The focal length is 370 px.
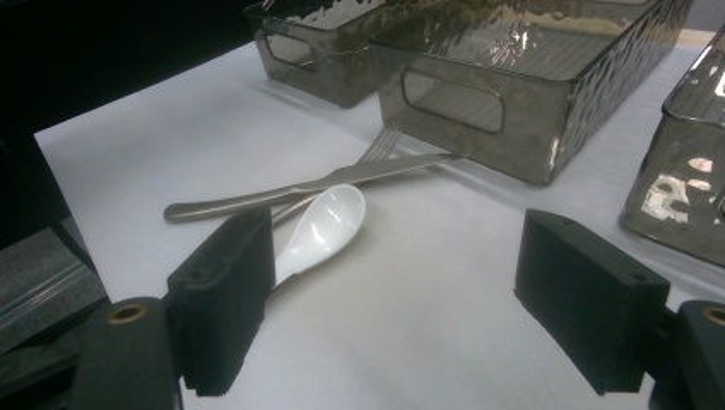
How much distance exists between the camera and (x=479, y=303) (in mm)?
197

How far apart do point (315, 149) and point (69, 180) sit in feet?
0.788

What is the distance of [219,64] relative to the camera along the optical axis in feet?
1.647

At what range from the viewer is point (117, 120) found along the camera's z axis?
425 mm

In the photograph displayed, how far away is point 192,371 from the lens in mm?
68

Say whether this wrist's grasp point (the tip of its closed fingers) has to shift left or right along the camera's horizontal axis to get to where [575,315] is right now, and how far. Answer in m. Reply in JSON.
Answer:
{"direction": "right", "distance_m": 0.037}

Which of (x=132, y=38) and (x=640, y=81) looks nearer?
(x=640, y=81)

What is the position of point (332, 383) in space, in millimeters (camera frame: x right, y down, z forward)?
(-14, 86, 179)

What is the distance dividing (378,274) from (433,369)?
0.062m

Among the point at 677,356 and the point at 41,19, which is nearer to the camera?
the point at 677,356

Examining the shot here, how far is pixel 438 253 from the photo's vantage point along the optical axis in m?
0.224

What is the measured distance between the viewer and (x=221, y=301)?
6.7 cm

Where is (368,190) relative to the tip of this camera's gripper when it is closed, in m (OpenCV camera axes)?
(-0.004, -0.017, 0.162)

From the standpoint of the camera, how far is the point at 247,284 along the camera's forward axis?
0.080m

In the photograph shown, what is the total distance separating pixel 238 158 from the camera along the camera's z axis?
33.3 centimetres

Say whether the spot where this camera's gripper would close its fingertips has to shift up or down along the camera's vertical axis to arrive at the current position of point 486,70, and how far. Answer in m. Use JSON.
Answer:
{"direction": "up", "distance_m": 0.087}

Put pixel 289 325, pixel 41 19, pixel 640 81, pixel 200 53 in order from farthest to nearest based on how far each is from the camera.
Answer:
pixel 200 53, pixel 41 19, pixel 640 81, pixel 289 325

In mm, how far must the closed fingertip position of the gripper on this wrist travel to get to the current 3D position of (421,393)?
100

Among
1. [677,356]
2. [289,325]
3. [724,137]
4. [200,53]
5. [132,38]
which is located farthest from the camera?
[200,53]

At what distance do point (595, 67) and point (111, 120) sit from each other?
0.475 m

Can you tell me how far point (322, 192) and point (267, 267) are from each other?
0.597ft

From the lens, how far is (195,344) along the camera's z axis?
66 millimetres

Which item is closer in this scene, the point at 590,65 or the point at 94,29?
the point at 590,65

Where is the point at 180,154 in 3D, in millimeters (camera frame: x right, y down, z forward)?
(-173, -48, 353)

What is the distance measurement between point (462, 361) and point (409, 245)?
7.7 centimetres

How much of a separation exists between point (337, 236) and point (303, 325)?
0.058 m

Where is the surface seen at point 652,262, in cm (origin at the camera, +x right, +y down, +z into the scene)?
(15.6, 3.1, 19.7)
